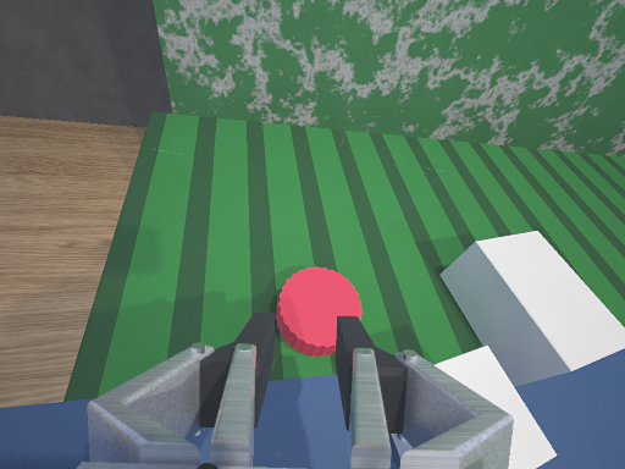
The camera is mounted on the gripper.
From where this photo was taken, how far away is the surface at (x=151, y=349)?
A. 0.040 m
B. 0.181 m
C. 0.085 m
D. 0.019 m
B
Which is closer to the camera if you compare the surface at (x=40, y=79) and the box seen at (x=531, y=308)?
A. the surface at (x=40, y=79)
B. the box seen at (x=531, y=308)
B
Which of the cap seen at (x=315, y=309) and the surface at (x=292, y=82) is at the greater distance from the camera?
A. the surface at (x=292, y=82)
B. the cap seen at (x=315, y=309)
A
Which is nearest the camera out of the surface at (x=485, y=170) and the surface at (x=438, y=82)?
A. the surface at (x=485, y=170)
B. the surface at (x=438, y=82)
A
How far does the surface at (x=271, y=18) lie from the point of view of this shot?
A. 0.394 m
B. 0.182 m
A
Distance of the surface at (x=438, y=82) relative to the box seen at (x=531, y=308)?
A. 0.686 m
B. 0.180 m
C. 0.282 m
D. 0.440 m
D
